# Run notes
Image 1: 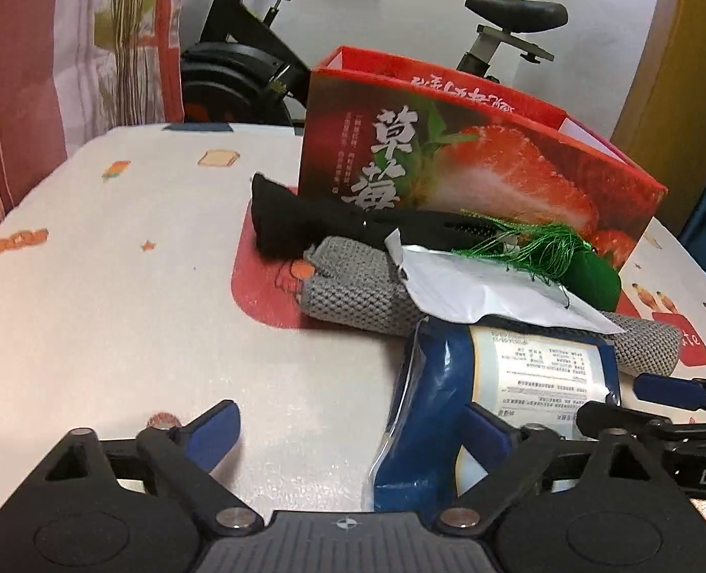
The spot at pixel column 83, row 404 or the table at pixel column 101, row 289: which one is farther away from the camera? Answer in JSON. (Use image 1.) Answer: {"answer": "table at pixel column 101, row 289"}
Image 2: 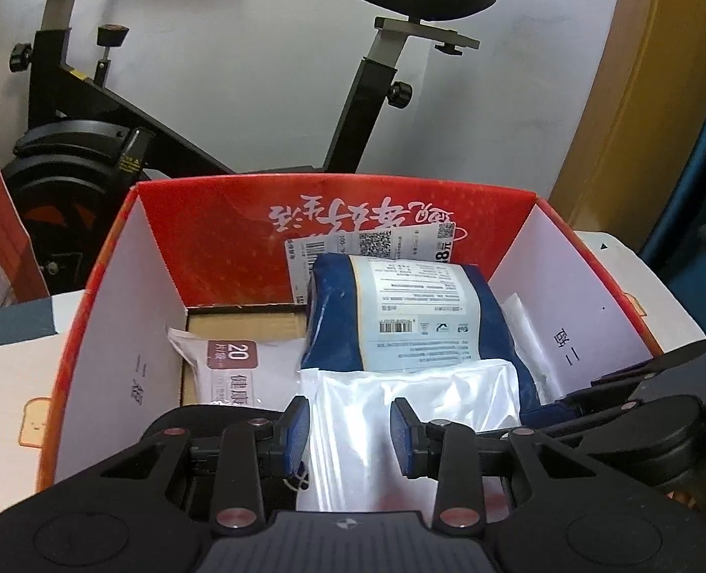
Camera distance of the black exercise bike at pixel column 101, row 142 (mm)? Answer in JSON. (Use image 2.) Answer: {"answer_mm": 511}
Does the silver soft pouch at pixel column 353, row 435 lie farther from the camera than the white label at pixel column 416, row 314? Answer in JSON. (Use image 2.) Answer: {"answer": false}
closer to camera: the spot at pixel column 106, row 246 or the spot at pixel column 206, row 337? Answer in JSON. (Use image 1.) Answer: {"answer": "spot at pixel column 206, row 337"}
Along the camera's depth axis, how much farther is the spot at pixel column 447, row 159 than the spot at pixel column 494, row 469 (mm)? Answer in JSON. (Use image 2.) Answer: {"answer_mm": 792}
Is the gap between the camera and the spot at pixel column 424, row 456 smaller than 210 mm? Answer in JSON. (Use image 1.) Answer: {"answer": true}
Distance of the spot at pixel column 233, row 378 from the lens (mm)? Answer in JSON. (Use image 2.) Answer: {"answer_mm": 205}
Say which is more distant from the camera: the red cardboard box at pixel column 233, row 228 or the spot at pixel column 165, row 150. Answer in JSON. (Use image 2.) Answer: {"answer": "spot at pixel column 165, row 150"}
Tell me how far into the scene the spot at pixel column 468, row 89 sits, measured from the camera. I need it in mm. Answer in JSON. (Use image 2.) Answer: {"answer_mm": 753}
